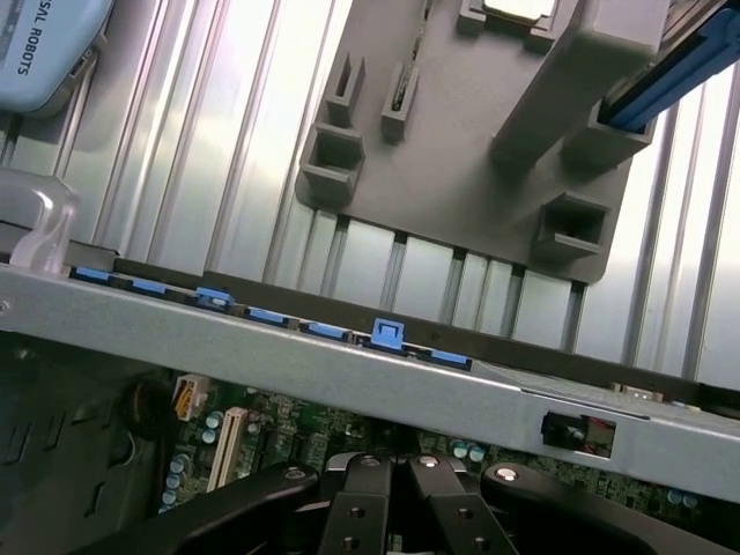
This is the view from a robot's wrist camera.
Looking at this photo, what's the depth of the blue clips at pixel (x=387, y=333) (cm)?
The camera is 16.0cm from the blue clips at pixel (x=387, y=333).
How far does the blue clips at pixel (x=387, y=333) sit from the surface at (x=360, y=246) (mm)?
Estimated: 145mm.
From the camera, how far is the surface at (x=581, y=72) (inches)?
I'd estimate 7.1in.
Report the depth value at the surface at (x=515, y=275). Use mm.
It's 297mm away.
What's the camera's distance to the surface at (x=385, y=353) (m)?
Depth: 0.136m.
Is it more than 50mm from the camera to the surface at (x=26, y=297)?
Yes.
